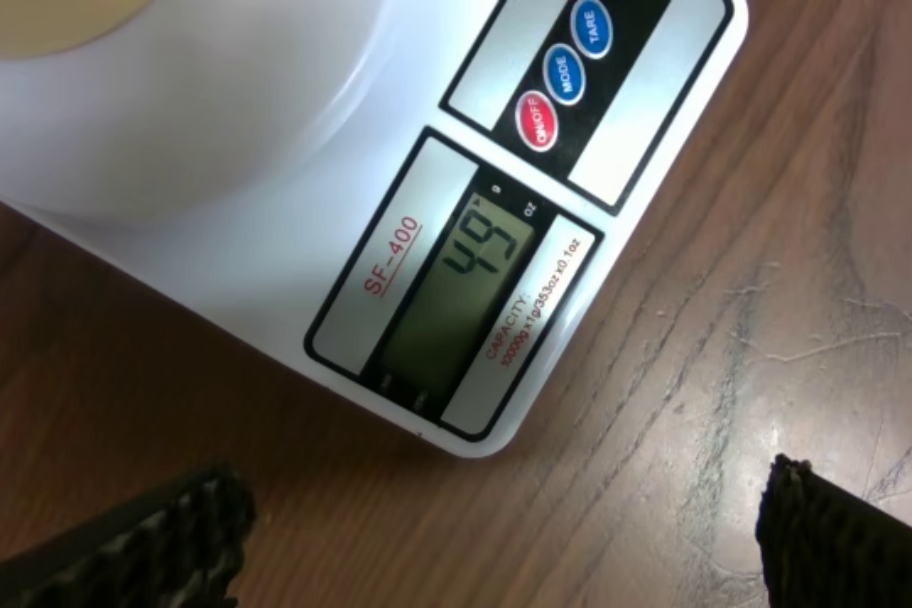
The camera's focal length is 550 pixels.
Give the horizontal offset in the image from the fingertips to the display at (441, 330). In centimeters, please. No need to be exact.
Should be 2cm to the left.
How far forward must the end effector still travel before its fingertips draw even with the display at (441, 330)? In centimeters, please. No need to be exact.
6cm along the approach axis.
